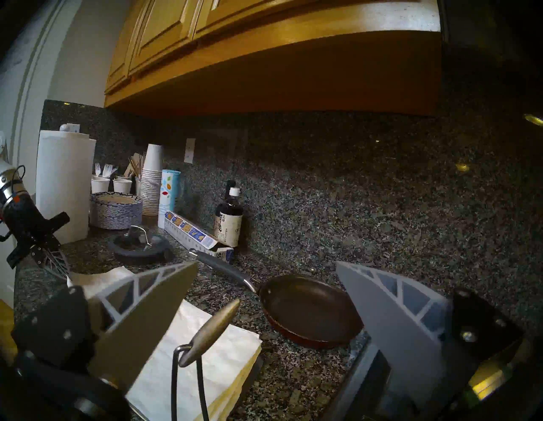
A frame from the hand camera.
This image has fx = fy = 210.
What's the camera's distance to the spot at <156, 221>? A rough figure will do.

Around 785mm.

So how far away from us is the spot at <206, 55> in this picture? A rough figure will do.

Around 376mm.

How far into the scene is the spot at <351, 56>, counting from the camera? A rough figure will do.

Around 259mm.

